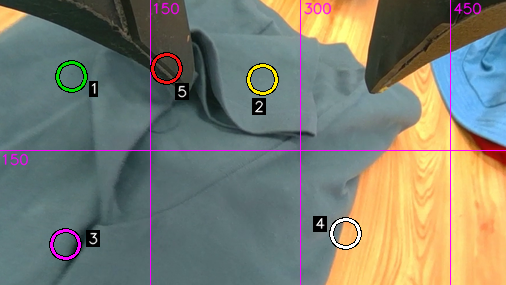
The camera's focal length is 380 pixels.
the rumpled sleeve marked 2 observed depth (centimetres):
24
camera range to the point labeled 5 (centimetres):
12
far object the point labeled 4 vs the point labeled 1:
point labeled 4
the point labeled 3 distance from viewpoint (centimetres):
17
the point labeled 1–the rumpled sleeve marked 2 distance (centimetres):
11
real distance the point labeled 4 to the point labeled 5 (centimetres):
18
